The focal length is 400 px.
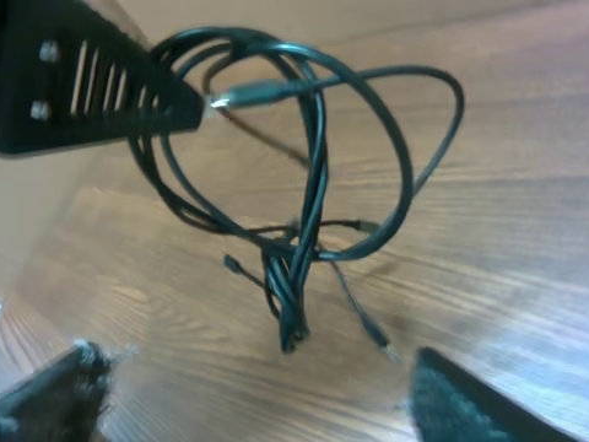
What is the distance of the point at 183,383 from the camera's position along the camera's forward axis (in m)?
0.494

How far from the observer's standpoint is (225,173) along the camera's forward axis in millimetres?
678

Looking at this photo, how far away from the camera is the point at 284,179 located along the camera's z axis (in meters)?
0.599

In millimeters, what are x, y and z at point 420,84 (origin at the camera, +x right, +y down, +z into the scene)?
(175, -191, 568)

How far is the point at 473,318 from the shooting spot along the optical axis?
38.1cm

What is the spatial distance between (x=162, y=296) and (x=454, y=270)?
0.411 m

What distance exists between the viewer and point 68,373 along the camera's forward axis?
0.073m

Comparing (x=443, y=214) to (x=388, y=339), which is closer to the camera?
(x=388, y=339)

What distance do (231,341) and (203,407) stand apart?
0.081 metres

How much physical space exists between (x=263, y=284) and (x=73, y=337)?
37.8 cm

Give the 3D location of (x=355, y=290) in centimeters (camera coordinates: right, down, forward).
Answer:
(6.7, 7.7, 45.1)

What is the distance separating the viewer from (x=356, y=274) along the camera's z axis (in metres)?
0.461

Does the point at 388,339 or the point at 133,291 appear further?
the point at 133,291

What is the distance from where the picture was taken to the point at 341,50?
701 millimetres

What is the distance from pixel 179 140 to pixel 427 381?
0.804m

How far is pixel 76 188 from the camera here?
37.11 inches

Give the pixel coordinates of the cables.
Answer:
(300,233)

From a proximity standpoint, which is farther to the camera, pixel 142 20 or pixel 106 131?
pixel 142 20
